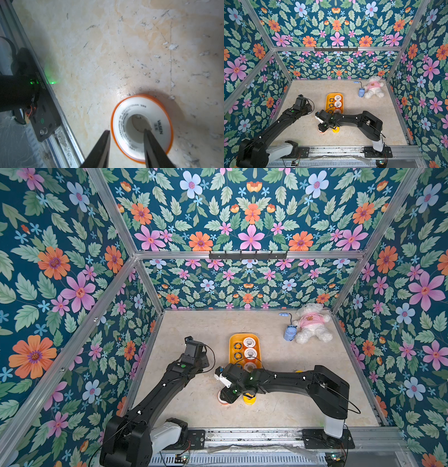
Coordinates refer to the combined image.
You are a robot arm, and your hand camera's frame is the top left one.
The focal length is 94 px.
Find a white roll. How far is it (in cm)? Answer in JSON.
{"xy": [160, 115], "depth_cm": 9.9}
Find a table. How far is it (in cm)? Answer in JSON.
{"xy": [116, 50], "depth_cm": 14.2}
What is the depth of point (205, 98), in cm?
10.4
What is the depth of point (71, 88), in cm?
17.5
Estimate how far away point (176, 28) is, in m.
0.114
